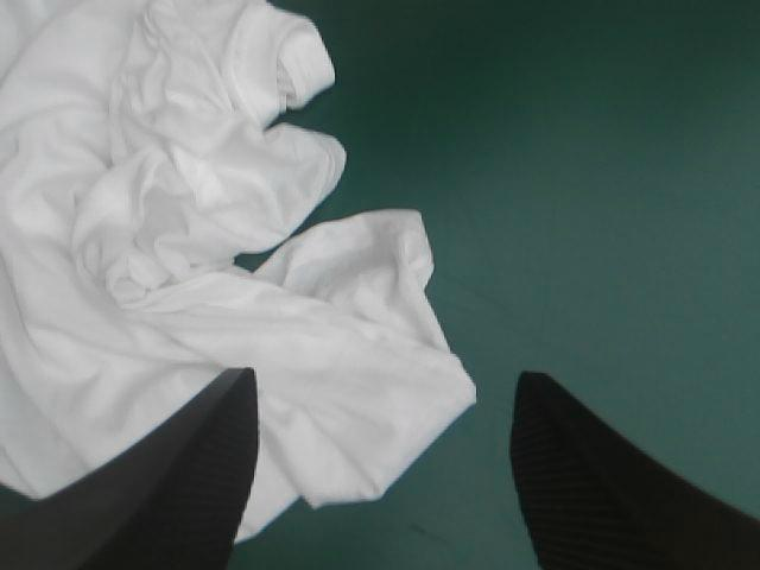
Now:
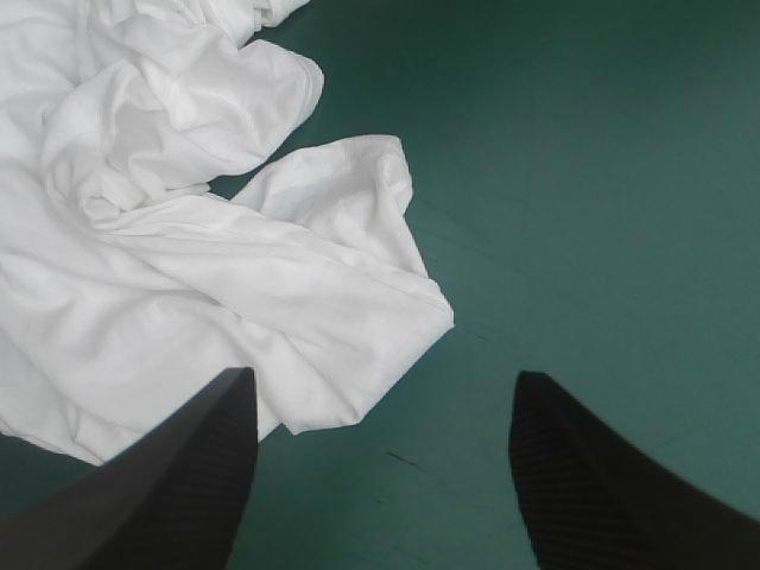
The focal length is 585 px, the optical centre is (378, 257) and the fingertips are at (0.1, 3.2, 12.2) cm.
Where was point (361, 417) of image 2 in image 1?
[382, 493]
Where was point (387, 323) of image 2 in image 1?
[407, 399]
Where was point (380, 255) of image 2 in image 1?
[401, 330]
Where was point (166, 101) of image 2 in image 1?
[193, 183]
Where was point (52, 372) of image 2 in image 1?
[77, 441]
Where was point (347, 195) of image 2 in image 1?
[367, 269]
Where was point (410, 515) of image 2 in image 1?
out of view
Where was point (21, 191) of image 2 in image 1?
[54, 269]
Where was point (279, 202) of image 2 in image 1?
[300, 276]
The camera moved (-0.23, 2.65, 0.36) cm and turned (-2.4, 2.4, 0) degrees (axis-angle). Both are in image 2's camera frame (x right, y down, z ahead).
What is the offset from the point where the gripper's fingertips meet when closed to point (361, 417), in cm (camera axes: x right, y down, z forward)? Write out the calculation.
Match in image 1: (382, 493)
Lens distortion: small
With the camera's turn undone = (382, 493) rotated by (2.4, -2.4, 0) degrees = (358, 465)
Parallax in y = 465 - 417 = 48 px
Pixels from centre = 465 - 257 = 208 px
Depth = (focal length × move down - pixels from centre × move ahead) / parallax = (585 × 2.65 - 208 × 0.36) / 48 = (1550.25 - 74.88) / 48 = 1475.37 / 48 = 30.7 cm
Right of the camera = (x - centre x) × depth / focal length = (361 - 378) × 30.7 / 585 = -0.9 cm
Down from the camera = (y - centre y) × depth / focal length = (417 - 257) × 30.7 / 585 = 8.4 cm
From the fingertips = (right, down, depth) - fingertips = (-0.9, 8.4, 30.7) - (0.1, 3.2, 12.2) = (-1.0, 5.2, 18.5) cm
Between the fingers? no
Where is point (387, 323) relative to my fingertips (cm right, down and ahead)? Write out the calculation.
Match in image 1: (407, 399)
Lens distortion: small
With the camera's turn undone = (407, 399) rotated by (2.4, -2.4, 0) degrees = (382, 373)
Parallax in y = 373 - 323 = 50 px
Pixels from centre = 373 - 257 = 116 px
Depth = (focal length × move down - pixels from centre × move ahead) / parallax = (585 × 2.65 - 116 × 0.36) / 50 = (1550.25 - 41.76) / 50 = 1508.49 / 50 = 30.2 cm
Right of the camera = (x - centre x) × depth / focal length = (387 - 378) × 30.2 / 585 = 0.5 cm
Down from the camera = (y - centre y) × depth / focal length = (323 - 257) × 30.2 / 585 = 3.4 cm
From the fingertips = (right, down, depth) - fingertips = (0.5, 3.4, 30.2) - (0.1, 3.2, 12.2) = (0.4, 0.2, 18.0) cm
Between the fingers? no
